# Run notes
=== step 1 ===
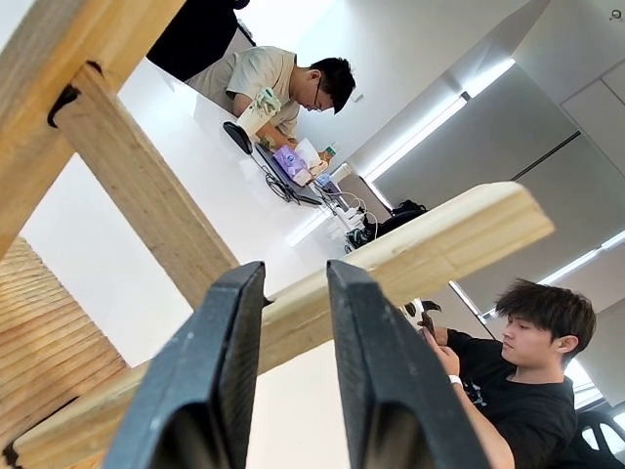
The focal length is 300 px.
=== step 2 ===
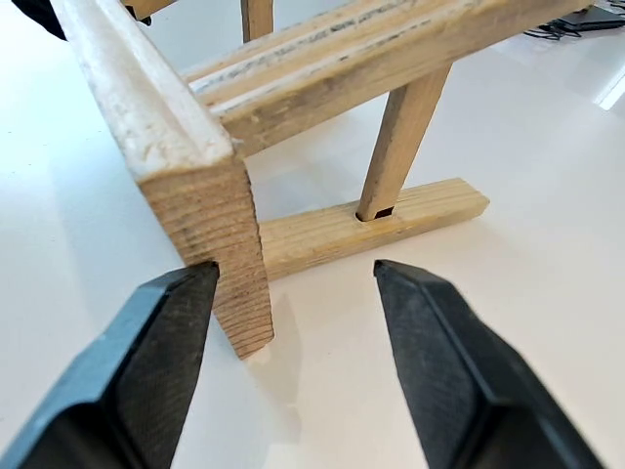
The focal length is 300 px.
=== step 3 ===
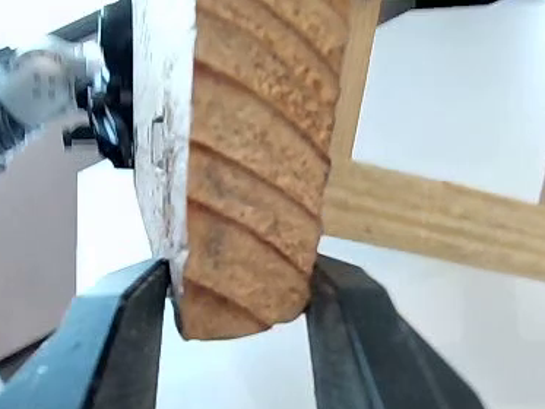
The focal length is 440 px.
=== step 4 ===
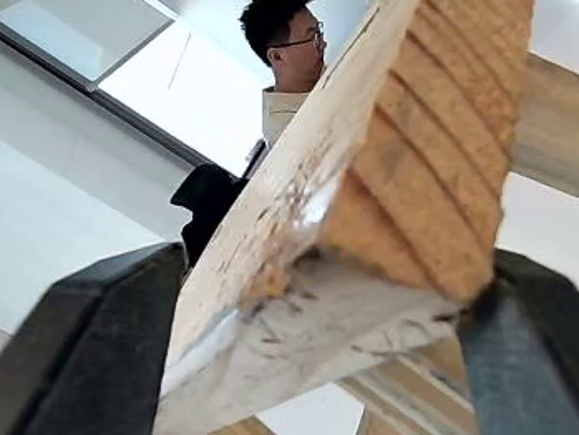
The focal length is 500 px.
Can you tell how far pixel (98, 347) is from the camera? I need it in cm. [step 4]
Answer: 7.1
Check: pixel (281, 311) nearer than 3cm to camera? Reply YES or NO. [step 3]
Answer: NO
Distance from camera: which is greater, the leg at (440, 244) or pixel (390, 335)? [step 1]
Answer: leg at (440, 244)
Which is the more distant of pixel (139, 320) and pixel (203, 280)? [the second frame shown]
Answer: pixel (203, 280)
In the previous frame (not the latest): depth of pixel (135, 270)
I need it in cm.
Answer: 8.7
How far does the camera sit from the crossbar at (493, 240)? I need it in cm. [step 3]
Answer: 14.2
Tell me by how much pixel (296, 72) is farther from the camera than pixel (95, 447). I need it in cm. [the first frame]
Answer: 107.6
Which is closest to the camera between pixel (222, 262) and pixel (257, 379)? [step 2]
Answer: pixel (222, 262)
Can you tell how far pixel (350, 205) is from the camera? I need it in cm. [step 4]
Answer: 6.8
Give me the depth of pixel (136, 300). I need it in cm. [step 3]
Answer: 7.5
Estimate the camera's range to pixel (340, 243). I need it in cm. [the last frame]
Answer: 6.5
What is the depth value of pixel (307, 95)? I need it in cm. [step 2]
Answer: 9.3
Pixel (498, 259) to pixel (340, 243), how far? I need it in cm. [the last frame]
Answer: 3.1
